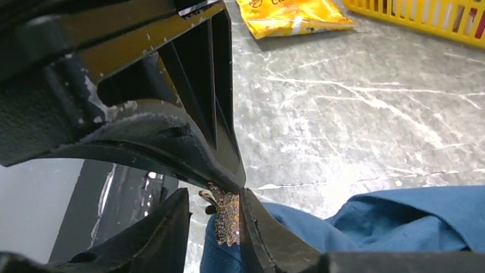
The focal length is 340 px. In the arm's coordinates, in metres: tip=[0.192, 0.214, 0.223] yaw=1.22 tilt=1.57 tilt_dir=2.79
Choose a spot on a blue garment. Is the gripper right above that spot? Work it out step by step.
Blue garment: pixel (443, 219)
Going straight down, the gripper lands at: (212, 195)
Gap right in the picture ≈ 0.159 m
Gap up in the picture ≈ 0.060 m (as if seen from straight overhead; perspective puts the point's pixel below the landing spot)
Picture right, in the arm's axes = (cos(yaw), sin(yaw)) = (cos(1.22), sin(1.22)) = (0.344, 0.939)
Picture up, in the arm's axes = (-sin(yaw), cos(yaw)) = (-0.939, 0.344)
Move = gap right · picture right + gap up · picture up = 0.159 · (0.344, 0.939) + 0.060 · (-0.939, 0.344) = (-0.002, 0.170) m
Target = tip + move = (0.192, 0.214) + (-0.002, 0.170) = (0.190, 0.384) m
Distance to move = √((-0.002)² + 0.170²) = 0.170 m
Lined up (within 0.02 m)? 0.170 ≥ 0.02, so no
